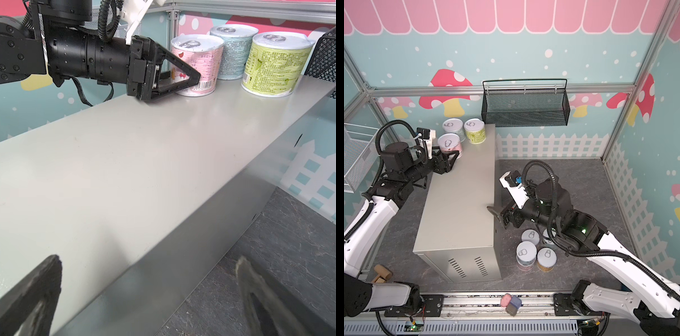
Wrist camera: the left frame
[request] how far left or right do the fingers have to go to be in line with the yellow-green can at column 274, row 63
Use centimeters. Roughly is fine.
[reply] Right 17 centimeters.
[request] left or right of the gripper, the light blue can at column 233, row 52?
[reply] Right.
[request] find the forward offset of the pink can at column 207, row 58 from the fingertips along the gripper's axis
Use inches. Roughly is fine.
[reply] Approximately 9 inches.
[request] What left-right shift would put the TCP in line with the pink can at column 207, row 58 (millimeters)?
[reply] Right 82 millimeters.
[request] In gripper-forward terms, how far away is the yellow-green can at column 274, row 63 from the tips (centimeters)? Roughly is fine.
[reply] Approximately 21 centimeters.
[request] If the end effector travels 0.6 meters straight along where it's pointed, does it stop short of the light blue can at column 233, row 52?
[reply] No.
